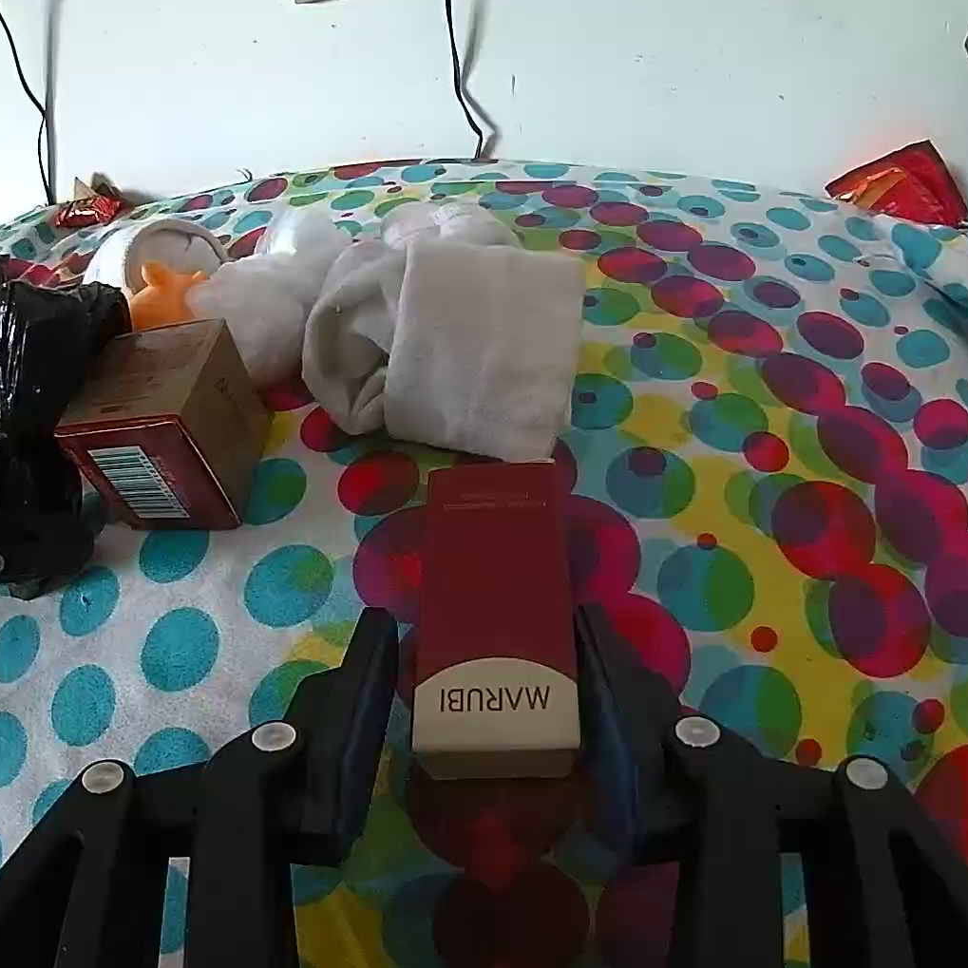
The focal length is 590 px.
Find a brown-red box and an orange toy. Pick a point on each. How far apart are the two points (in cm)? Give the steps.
Brown-red box: at (498, 694), depth ≈ 9.5 cm
Orange toy: at (160, 304), depth ≈ 16.5 cm
Offset across the image ≈ 14.2 cm
Depth offset = 16.5 − 9.5 = 7.0 cm
Straight-line distance = √(offset across the image² + depth offset²) = √(14.2² + 7.0²) = 15.8 cm
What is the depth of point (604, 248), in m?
0.235
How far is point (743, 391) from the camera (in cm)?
17.3
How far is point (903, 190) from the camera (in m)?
0.234
